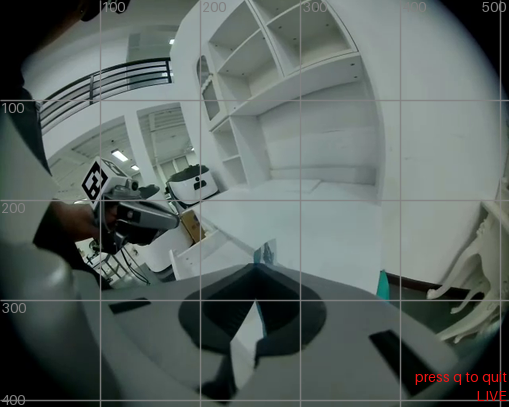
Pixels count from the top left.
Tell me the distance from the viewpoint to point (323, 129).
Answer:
Somewhere near 52.7 cm.
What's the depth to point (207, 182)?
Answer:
143.5 cm, roughly.
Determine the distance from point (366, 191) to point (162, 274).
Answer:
It comes to 190.8 cm.
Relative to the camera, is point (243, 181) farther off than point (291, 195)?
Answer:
Yes
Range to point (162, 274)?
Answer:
I'd say 106.7 cm.
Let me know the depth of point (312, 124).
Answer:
55.5 cm or so.
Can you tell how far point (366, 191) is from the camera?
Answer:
It's 42.7 cm away.
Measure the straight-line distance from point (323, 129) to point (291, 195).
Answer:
It comes to 40.3 cm.
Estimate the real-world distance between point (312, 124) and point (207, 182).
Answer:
It's about 128.4 cm.
